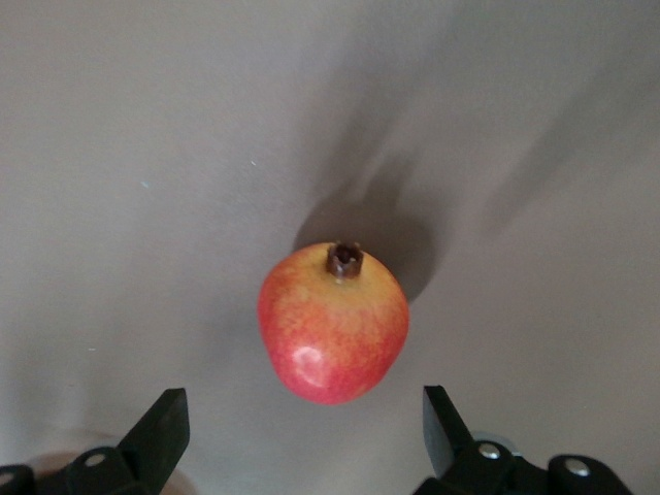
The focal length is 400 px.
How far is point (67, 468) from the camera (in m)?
0.101
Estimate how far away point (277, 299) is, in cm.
18.2
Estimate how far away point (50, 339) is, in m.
0.278
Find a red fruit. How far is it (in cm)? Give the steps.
Pixel: (333, 308)
Opposite edges: (298, 251), (368, 390)
Size in the image = √((368 − 298)² + (390 − 251)²) = 156 px
Real size ≈ 7.2 cm
Distance = focal length × real size ÷ size in the image = 400 × 7.2 ÷ 156 = 18.5 cm
